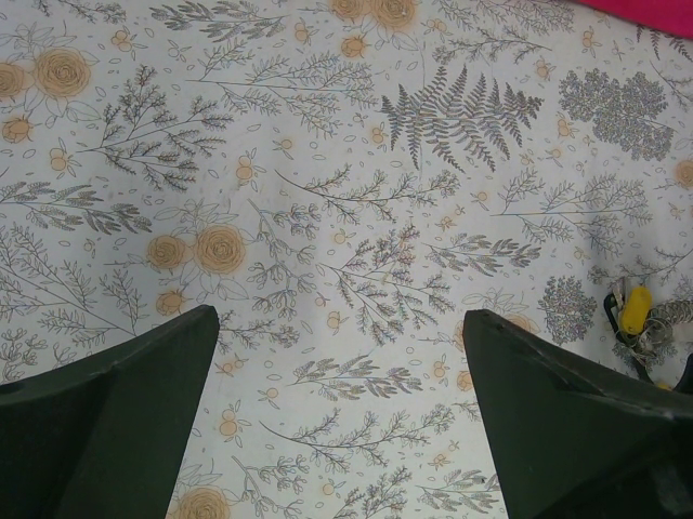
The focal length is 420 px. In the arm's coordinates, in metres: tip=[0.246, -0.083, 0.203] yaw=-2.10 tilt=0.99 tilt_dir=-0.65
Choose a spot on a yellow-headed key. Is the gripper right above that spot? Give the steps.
Yellow-headed key: at (639, 303)
Going straight down, the gripper lands at: (296, 310)
Offset right in the picture ≈ 0.314 m
Offset up in the picture ≈ 0.008 m
Picture right, in the arm's axes = (cos(yaw), sin(yaw)) = (cos(-2.10), sin(-2.10)) = (-0.505, -0.863)
Picture up, in the arm's axes = (-sin(yaw), cos(yaw)) = (0.863, -0.505)
Move = offset right × picture right + offset up × picture up = 0.314 × (-0.505, -0.863) + 0.008 × (0.863, -0.505) = (-0.152, -0.275) m
Target = tip + move = (0.246, -0.083) + (-0.152, -0.275) = (0.094, -0.358) m
Distance to move = √((-0.152)² + (-0.275)²) = 0.314 m
Lined up (within 0.02 m)? 0.314 ≥ 0.02, so no
